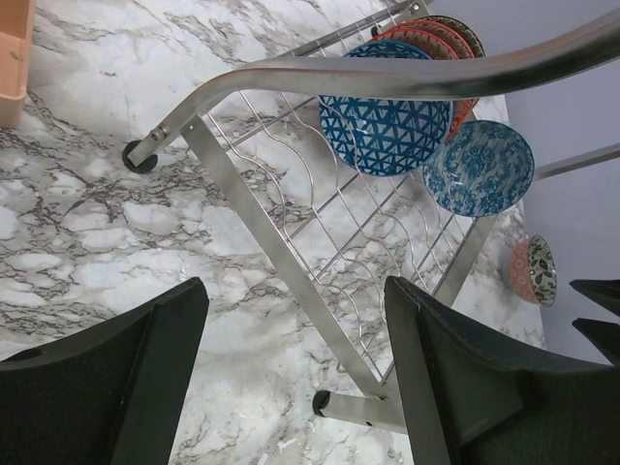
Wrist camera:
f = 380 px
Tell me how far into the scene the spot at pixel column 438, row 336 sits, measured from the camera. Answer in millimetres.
The depth is 90 mm.
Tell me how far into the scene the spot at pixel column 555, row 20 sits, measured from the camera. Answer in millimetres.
686 mm or so.
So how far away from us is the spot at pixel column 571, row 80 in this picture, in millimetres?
Depth: 732 mm.
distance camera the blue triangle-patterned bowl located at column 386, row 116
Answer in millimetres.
339 mm, roughly.
